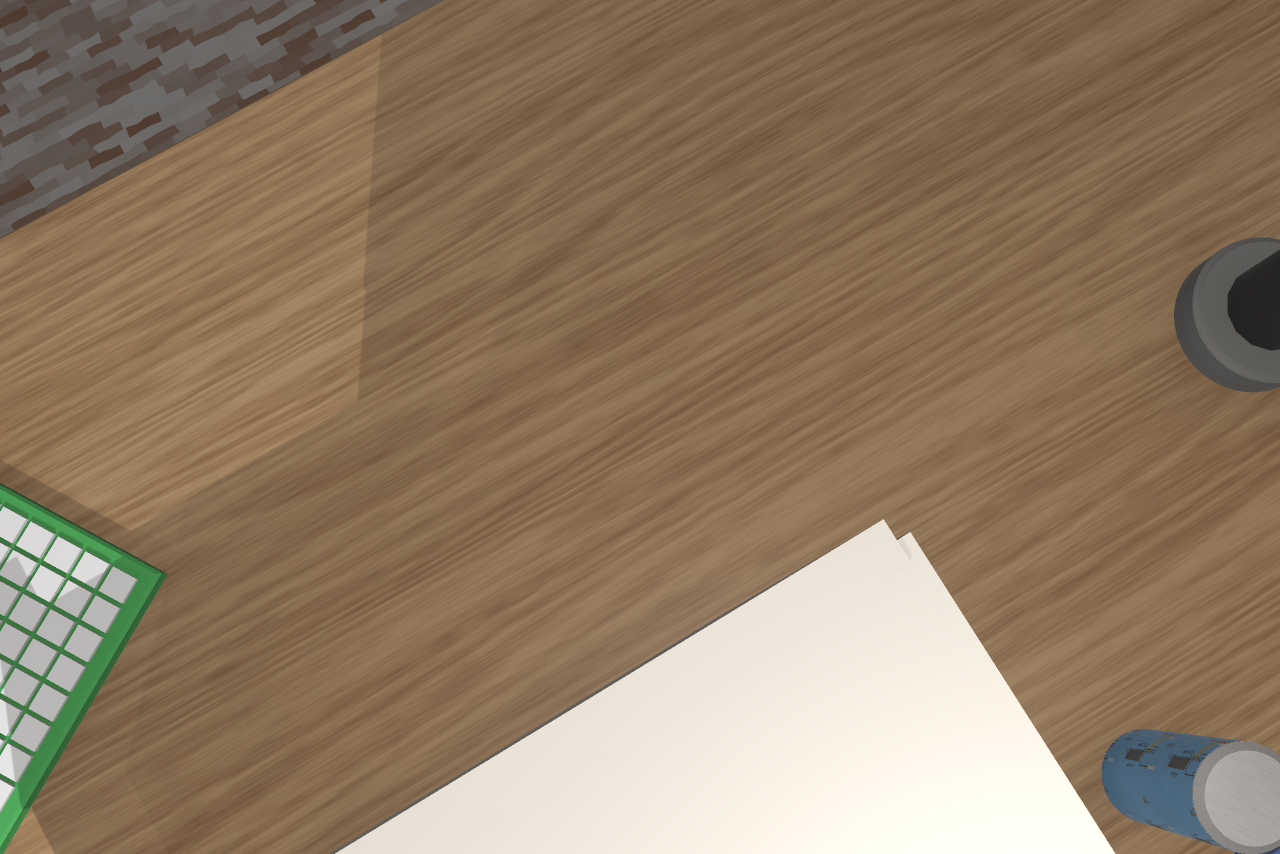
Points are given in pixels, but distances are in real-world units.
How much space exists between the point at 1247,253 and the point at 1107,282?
0.081m

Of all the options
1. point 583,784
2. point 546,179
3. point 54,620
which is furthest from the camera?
point 546,179

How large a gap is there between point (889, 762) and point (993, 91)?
0.660m

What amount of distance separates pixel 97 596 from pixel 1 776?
0.371 ft

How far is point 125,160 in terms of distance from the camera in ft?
4.867

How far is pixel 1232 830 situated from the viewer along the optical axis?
2.048 ft

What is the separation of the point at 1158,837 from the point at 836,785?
1.888 feet

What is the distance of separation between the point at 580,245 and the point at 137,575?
33.2cm

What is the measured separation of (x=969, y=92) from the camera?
836 millimetres

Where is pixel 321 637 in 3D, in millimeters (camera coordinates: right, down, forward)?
(-189, 125, 771)

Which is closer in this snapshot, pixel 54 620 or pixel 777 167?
pixel 54 620

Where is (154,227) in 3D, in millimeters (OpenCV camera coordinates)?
(-305, -126, 817)

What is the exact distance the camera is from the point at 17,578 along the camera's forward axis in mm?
760

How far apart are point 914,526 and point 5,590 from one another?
53.8cm

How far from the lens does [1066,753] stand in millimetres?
761

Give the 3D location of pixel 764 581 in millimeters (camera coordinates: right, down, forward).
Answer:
(75, 93, 778)

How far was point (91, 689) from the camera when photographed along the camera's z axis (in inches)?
29.65

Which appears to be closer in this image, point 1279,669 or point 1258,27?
point 1279,669

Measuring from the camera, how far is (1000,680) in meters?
0.270

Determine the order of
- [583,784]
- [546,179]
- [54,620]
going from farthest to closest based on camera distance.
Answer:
[546,179], [54,620], [583,784]

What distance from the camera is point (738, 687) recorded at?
0.270m

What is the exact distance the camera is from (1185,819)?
0.646 meters
